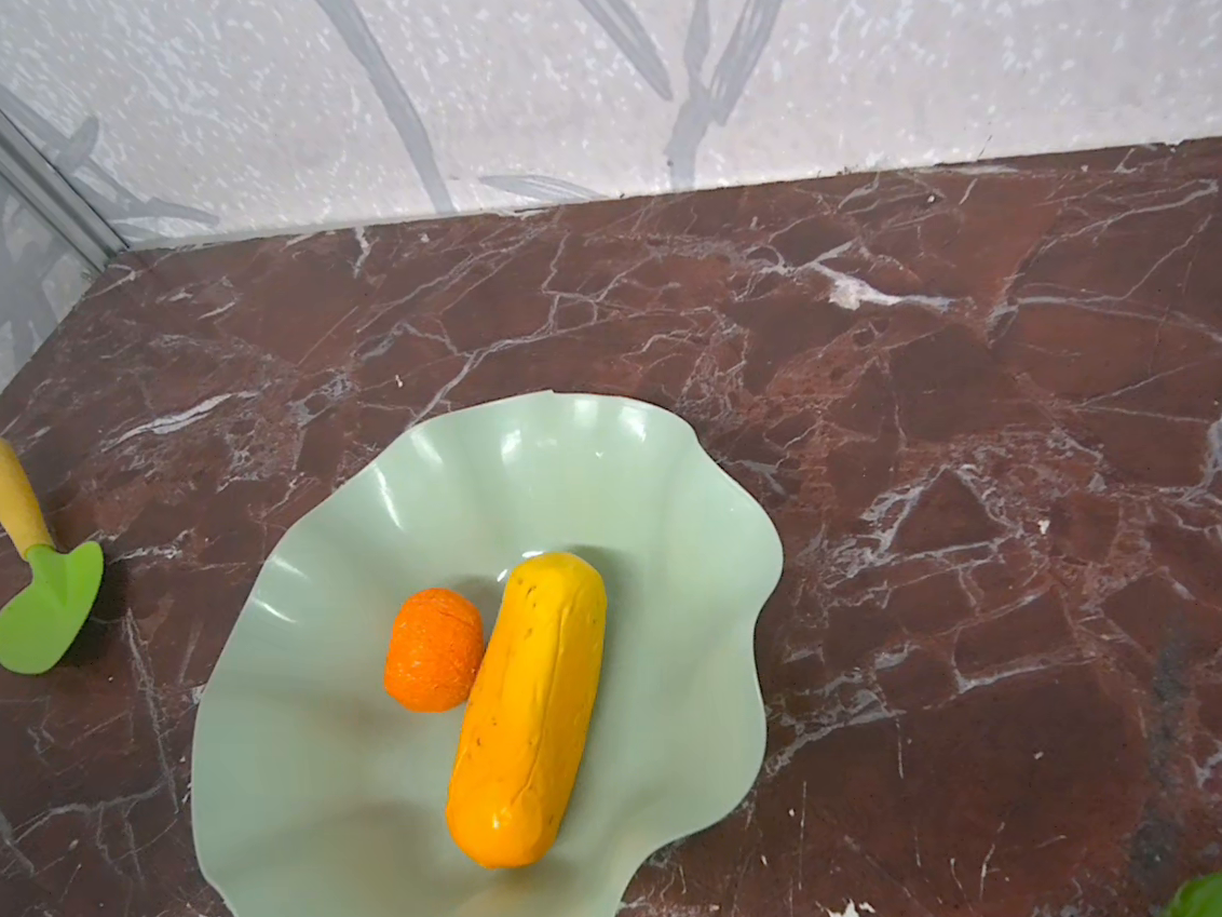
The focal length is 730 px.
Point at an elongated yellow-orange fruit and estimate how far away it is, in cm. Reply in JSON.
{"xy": [542, 668], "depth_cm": 27.5}
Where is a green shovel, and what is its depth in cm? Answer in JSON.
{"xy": [38, 622], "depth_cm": 42.8}
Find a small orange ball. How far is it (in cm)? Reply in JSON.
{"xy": [434, 645], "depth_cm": 29.9}
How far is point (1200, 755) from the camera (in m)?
0.246
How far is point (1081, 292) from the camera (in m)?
0.359
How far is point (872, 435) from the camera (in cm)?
34.7
